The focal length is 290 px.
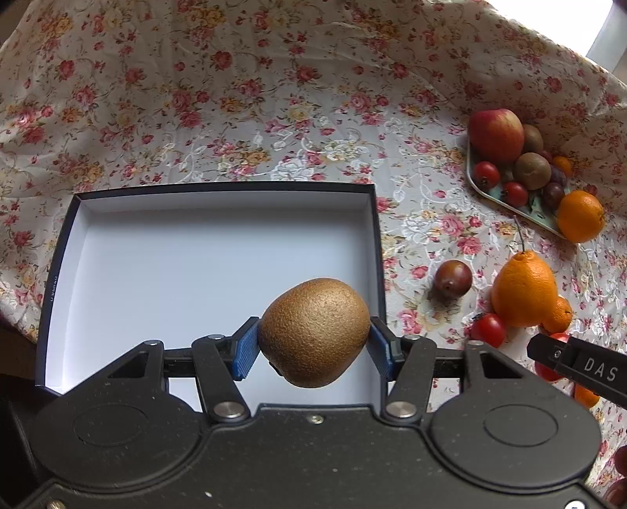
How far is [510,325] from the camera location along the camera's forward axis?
222mm

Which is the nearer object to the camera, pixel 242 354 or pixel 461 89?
pixel 242 354

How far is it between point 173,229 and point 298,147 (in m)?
0.164

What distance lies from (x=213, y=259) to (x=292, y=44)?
10.78 inches

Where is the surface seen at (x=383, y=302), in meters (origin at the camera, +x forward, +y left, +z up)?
(0.207, -0.049, -0.034)

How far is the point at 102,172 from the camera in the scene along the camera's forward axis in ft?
0.987

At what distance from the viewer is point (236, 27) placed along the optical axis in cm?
26.3

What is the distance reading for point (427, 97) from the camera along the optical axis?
33.6 cm

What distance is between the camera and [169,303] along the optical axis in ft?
0.778

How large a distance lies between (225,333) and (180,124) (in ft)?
0.883

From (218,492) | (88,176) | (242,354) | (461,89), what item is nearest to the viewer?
(218,492)

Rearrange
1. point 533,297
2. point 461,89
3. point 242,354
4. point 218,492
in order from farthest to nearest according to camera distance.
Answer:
point 461,89, point 533,297, point 242,354, point 218,492

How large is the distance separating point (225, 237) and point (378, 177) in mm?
169

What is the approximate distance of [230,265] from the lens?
0.829 ft

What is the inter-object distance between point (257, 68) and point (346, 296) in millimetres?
319

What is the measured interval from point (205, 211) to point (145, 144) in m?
0.157

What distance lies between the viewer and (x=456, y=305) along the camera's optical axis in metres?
0.247

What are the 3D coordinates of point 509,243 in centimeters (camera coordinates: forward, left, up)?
(27.5, -21.4, 1.3)

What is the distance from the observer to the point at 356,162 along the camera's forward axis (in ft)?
1.014

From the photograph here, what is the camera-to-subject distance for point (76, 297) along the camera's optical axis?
232mm

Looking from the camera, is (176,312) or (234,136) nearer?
(176,312)

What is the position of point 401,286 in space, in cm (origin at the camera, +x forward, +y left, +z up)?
(25.3, -7.6, -2.7)

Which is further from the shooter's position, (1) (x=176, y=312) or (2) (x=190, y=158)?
(2) (x=190, y=158)
